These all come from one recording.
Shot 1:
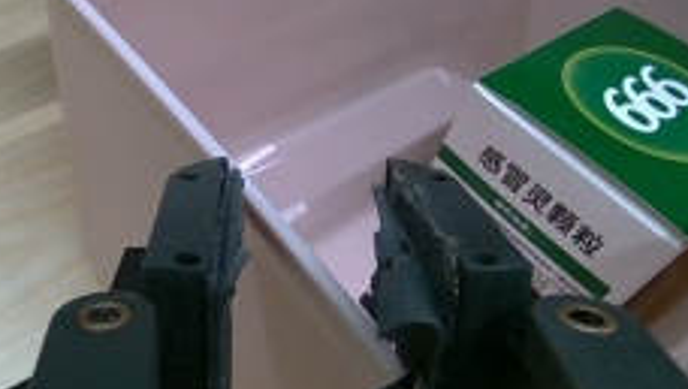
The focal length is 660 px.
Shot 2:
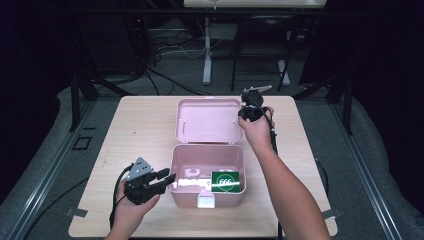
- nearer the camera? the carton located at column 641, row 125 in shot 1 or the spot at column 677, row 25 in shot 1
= carton located at column 641, row 125 in shot 1
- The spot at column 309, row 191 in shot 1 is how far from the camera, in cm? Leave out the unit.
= 26.8
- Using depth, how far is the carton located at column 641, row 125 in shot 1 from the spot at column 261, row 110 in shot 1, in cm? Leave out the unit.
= 13.3
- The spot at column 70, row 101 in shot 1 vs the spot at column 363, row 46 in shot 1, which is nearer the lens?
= spot at column 70, row 101 in shot 1
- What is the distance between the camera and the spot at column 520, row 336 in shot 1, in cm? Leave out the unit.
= 7.7
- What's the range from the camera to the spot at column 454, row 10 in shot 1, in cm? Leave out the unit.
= 30.3
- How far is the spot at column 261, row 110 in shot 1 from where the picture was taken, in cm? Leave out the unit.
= 26.1
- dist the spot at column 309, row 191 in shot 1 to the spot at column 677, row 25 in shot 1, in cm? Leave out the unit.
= 14.9
